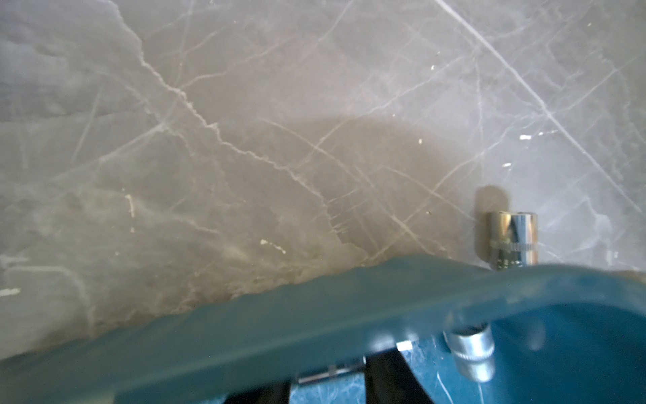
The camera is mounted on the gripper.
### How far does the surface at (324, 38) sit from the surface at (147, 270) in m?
0.118

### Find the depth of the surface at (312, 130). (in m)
0.100

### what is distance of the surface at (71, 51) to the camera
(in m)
0.089

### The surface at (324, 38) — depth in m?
0.101

